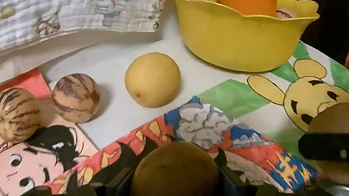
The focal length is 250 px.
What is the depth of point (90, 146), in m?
0.218
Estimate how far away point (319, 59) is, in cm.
35.9
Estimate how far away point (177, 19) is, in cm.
38.8
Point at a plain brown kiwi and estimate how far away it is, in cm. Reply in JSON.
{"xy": [173, 188], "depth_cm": 11.9}
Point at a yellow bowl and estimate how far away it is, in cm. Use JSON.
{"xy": [244, 40], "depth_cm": 26.8}
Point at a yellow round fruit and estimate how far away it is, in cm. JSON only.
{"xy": [152, 79], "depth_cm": 24.1}
